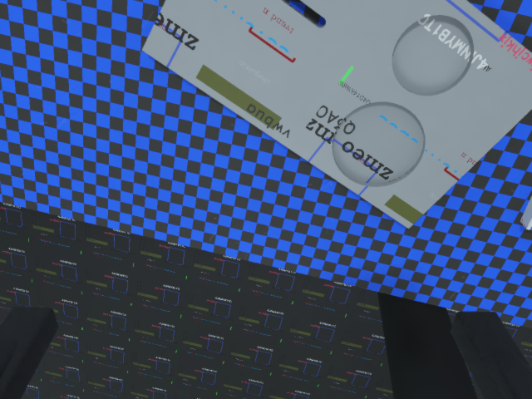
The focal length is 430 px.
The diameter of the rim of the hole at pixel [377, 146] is 2.1 in.
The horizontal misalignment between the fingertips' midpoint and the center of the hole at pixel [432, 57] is 3.2 in.
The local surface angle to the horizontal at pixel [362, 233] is 0 deg.
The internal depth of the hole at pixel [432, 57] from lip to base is 0.2 in.
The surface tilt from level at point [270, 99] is 0 deg.
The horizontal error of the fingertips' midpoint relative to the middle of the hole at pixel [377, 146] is 2.0 in.
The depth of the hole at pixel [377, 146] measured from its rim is 0.2 in.
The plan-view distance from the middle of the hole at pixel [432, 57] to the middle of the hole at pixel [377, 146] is 2.2 in.
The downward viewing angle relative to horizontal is 61 deg.
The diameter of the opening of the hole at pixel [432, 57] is 1.6 in.
